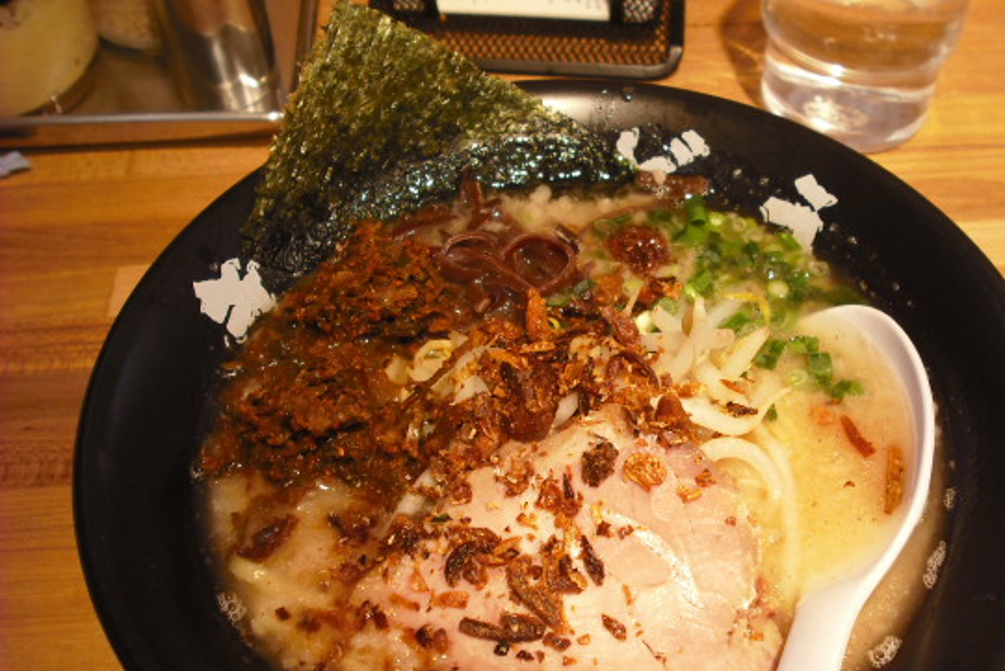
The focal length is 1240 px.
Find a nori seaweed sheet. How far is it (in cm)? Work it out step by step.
Location: (402, 140)
Edge pixels: (264, 166), (606, 136)
Apparent size = sqrt((606 - 264)^2 + (166 - 136)^2) = 343 px
Actual size: about 9.2 cm
Depth = focal length * actual size / apparent size = 1240 * 9.2 / 343 = 33.3 cm
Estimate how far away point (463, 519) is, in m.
0.28
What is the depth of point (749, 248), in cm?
33.8
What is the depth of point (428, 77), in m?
0.33
